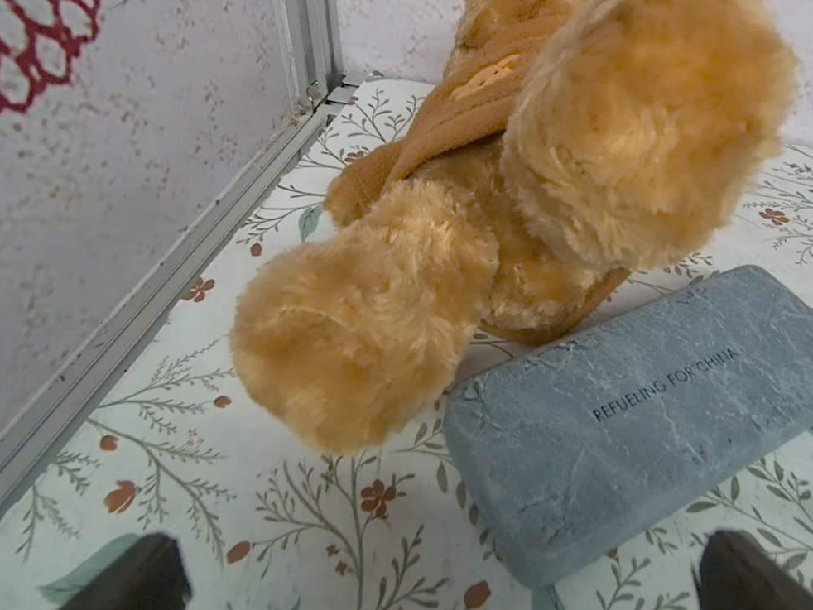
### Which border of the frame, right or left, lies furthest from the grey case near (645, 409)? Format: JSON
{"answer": "left"}

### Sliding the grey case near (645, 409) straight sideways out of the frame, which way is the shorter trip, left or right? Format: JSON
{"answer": "right"}

